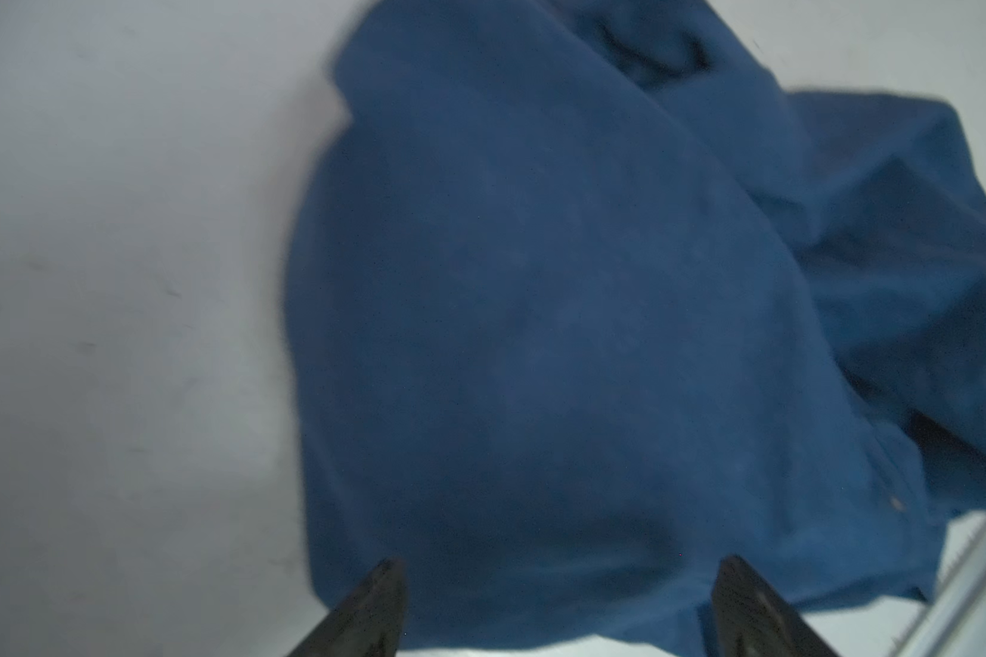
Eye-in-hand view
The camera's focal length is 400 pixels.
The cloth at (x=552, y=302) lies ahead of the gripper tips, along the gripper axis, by 3.9 centimetres.
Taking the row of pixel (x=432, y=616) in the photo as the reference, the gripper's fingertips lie above it.
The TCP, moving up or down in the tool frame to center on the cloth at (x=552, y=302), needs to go 4.5 centimetres up.
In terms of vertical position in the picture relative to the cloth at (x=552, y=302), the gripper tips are further down.
